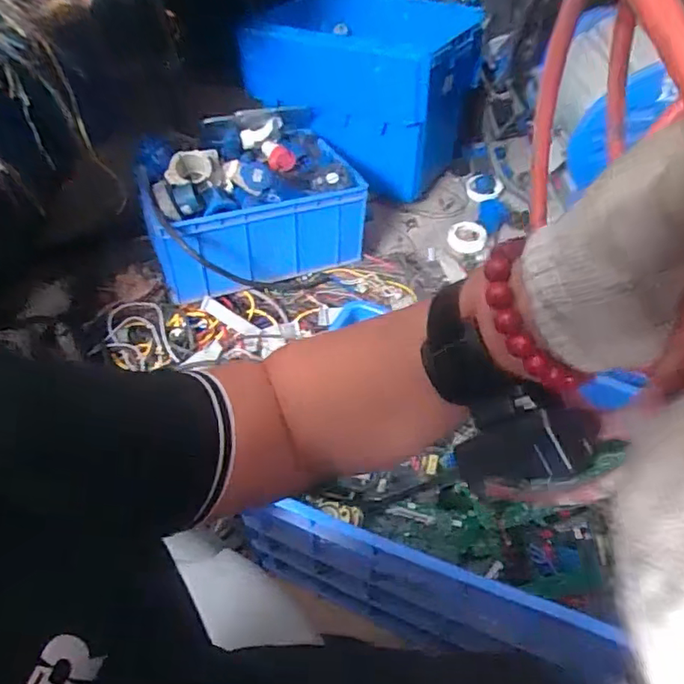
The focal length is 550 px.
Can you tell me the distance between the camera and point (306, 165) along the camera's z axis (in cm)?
142.5

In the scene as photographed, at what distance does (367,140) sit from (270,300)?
0.52 m

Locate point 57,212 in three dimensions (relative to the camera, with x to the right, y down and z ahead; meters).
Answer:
(-0.615, -0.280, 1.188)

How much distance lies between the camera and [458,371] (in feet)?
0.90

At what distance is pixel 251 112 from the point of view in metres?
1.40

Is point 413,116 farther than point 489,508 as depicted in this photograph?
Yes

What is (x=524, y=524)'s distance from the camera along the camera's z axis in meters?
0.88

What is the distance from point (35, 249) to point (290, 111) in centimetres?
72.6

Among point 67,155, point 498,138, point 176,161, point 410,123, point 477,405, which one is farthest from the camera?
point 498,138

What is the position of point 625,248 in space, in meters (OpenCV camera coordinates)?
(0.093, -0.031, 0.179)

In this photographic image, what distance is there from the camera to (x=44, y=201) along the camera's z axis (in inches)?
45.73

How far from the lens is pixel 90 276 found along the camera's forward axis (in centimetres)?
134.8

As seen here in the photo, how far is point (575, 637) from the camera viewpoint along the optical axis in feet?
2.26

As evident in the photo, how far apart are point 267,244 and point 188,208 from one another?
0.697 feet

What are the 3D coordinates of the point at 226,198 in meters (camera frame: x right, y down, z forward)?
(-0.266, -0.329, 1.260)

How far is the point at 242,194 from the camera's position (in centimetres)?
128.3

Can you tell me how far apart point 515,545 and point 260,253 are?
882 mm

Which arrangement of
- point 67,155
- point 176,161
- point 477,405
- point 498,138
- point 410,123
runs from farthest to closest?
point 498,138 → point 410,123 → point 176,161 → point 67,155 → point 477,405

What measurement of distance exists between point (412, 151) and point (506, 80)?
0.973 feet

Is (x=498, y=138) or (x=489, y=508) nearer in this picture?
(x=489, y=508)

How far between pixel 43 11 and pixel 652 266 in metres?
1.22

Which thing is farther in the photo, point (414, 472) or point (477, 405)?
point (414, 472)

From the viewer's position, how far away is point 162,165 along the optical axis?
1383 millimetres
